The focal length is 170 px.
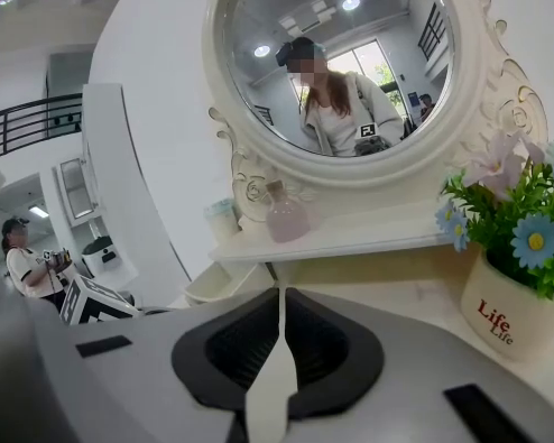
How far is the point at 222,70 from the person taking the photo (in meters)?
0.292

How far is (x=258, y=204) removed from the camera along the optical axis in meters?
0.397

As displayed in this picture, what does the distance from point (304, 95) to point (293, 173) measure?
15.2cm

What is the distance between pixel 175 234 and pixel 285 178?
77.6 centimetres

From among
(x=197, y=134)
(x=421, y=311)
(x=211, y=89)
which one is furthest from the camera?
(x=197, y=134)

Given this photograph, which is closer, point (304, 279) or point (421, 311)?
point (421, 311)

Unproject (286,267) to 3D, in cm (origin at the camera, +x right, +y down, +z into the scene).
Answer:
(1.9, 9.4, 34.1)

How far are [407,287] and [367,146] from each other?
9.07 inches

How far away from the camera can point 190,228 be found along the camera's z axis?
711 millimetres

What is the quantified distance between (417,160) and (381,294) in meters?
0.206

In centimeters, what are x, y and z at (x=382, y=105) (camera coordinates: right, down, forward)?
(17.3, -18.8, 21.3)

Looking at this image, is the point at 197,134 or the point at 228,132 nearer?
the point at 228,132

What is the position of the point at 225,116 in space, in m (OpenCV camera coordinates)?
(-0.116, -0.232, 0.331)

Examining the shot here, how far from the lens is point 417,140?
0.618ft

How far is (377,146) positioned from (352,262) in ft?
0.712

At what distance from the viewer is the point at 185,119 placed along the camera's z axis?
0.442 metres

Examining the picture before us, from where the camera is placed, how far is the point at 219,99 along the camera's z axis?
12.61 inches

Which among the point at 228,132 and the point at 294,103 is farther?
the point at 228,132

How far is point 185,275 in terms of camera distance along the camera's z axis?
98.5cm

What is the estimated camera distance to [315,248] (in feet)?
0.775

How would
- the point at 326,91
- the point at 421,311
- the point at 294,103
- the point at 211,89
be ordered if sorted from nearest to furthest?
the point at 421,311, the point at 326,91, the point at 294,103, the point at 211,89

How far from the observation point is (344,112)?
0.816 ft

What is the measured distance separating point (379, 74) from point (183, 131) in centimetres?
55.3
